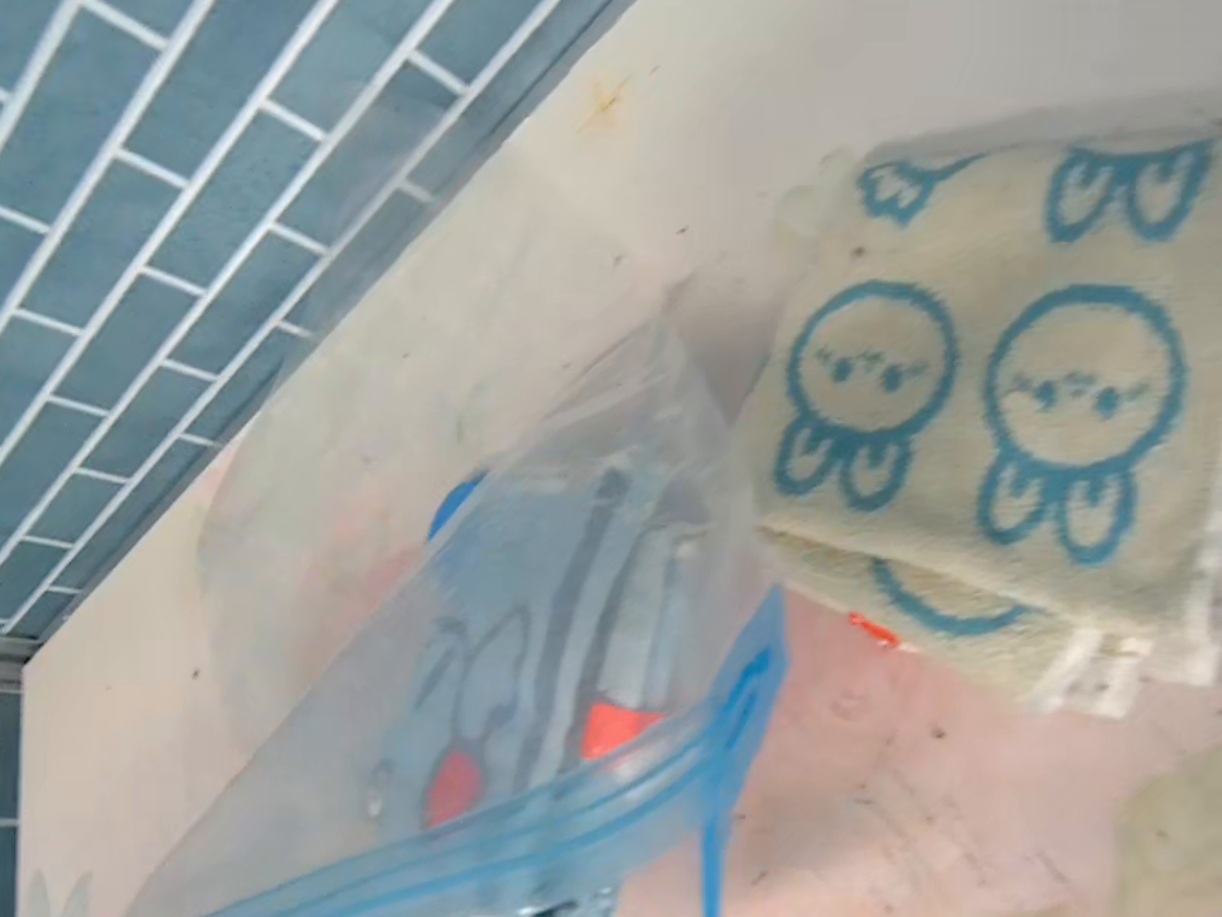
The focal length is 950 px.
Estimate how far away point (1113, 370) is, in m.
0.24
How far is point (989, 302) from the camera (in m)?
0.27
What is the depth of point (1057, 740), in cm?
25.9
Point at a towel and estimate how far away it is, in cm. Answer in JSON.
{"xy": [1060, 399], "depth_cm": 25.0}
